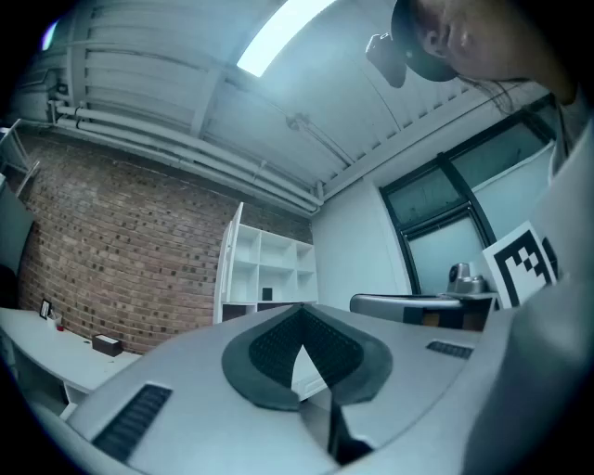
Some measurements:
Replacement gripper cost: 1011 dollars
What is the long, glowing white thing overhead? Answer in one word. Light
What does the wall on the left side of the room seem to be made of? It seems to be made of brick.
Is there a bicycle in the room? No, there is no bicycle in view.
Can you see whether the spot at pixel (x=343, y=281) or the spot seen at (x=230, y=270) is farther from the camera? the spot at pixel (x=343, y=281)
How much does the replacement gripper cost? The replacement gripper costs 1011 dollars.
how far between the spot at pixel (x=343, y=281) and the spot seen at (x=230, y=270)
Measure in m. 1.28 metres
